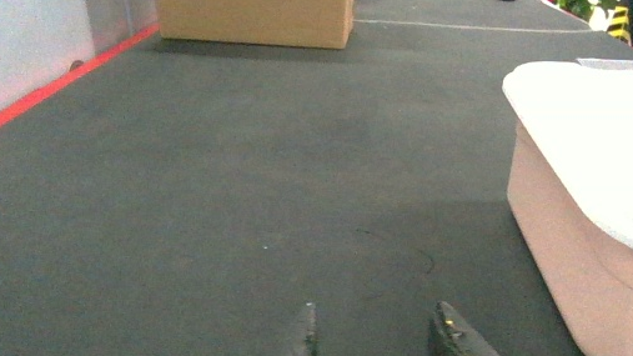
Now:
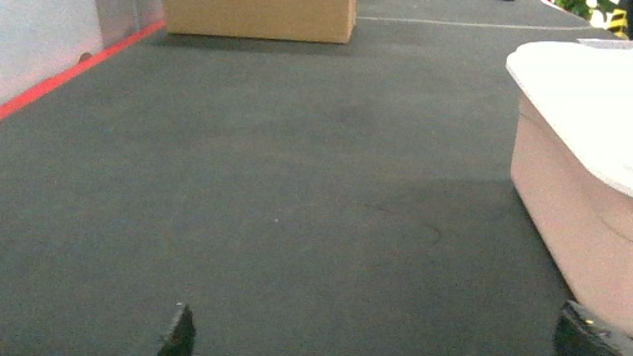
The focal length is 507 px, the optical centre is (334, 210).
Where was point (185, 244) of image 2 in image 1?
[170, 274]
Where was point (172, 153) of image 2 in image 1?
[161, 171]
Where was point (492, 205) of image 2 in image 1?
[487, 229]
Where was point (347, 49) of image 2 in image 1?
[343, 55]
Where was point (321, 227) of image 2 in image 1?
[311, 255]
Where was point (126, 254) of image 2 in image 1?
[109, 285]
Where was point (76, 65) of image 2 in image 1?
[67, 74]
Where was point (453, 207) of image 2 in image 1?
[447, 232]
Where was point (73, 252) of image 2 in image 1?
[54, 284]
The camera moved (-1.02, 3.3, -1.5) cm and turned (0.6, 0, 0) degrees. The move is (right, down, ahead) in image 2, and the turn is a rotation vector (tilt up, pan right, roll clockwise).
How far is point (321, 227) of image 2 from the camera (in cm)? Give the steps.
Same point in image 1: (311, 255)
Lens distortion: small
With the camera's turn undone = (311, 255) rotated by (-0.6, 0, 0) degrees = (311, 260)
Parallax in y = 260 - 227 = 33 px
Pixels from centre = 260 - 210 = 50 px
Depth = (focal length · move down - pixels from centre · move ahead) / parallax = (507 · 3.3 - 50 · (-1.5)) / 33 = (1673.1 - (-75)) / 33 = 1748.1 / 33 = 53.0 cm
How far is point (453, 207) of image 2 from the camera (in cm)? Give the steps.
Same point in image 1: (447, 232)
Lens distortion: small
With the camera's turn undone = (447, 232) rotated by (-0.6, 0, 0) degrees = (447, 237)
Parallax in y = 237 - 207 = 30 px
Pixels from centre = 237 - 210 = 27 px
Depth = (focal length · move down - pixels from centre · move ahead) / parallax = (507 · 3.3 - 27 · (-1.5)) / 30 = (1673.1 - (-40.5)) / 30 = 1713.6 / 30 = 57.1 cm
